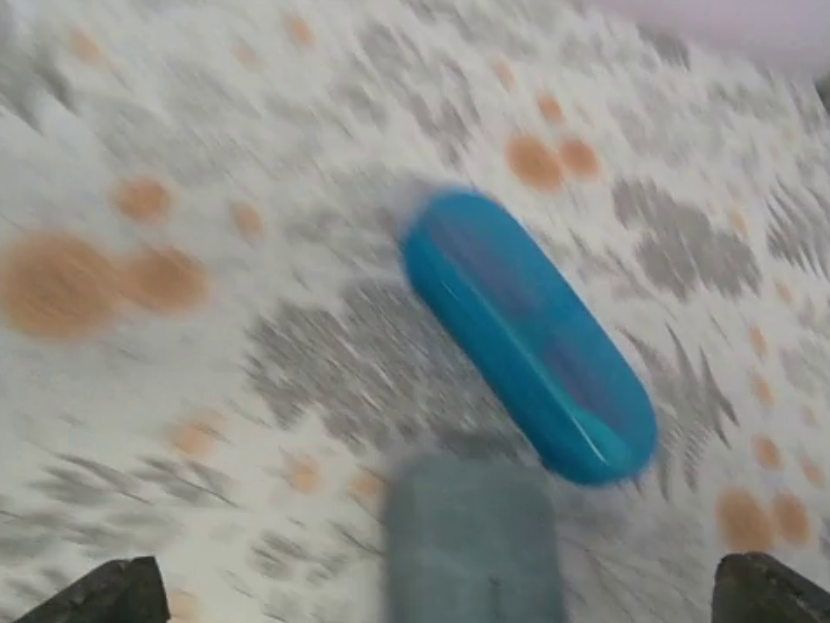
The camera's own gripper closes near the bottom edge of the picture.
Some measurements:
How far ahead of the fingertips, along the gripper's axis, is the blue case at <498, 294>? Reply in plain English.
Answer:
The remaining forward travel before the fingers are even with the blue case at <498, 294> is 0.251 m.
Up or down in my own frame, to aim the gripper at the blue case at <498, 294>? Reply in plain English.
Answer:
In the gripper's own frame, the vertical direction toward the blue case at <498, 294> is down.
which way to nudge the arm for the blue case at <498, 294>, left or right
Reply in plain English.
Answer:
To reach the blue case at <498, 294>, the hand has to go right.
